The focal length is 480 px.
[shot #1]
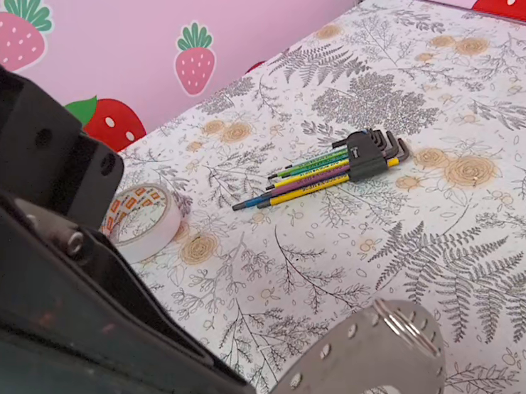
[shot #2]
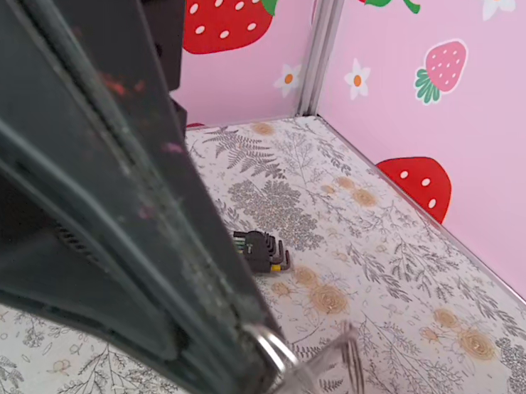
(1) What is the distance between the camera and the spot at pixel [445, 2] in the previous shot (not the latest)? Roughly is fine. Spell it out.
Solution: Seventy-three centimetres
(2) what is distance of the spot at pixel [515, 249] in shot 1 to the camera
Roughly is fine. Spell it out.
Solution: Thirty-seven centimetres
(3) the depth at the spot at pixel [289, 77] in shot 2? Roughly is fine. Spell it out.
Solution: Ninety-one centimetres
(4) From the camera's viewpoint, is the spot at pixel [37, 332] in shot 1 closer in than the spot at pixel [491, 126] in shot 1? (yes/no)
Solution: Yes
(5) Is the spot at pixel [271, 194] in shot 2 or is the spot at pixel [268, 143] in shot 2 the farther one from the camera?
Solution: The spot at pixel [268, 143] in shot 2
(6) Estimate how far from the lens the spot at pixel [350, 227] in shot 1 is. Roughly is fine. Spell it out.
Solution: Forty-three centimetres
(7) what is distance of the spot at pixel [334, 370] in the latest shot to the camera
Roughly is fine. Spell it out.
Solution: Forty-seven centimetres
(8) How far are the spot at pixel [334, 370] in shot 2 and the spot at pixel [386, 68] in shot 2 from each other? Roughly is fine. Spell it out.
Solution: Forty-nine centimetres
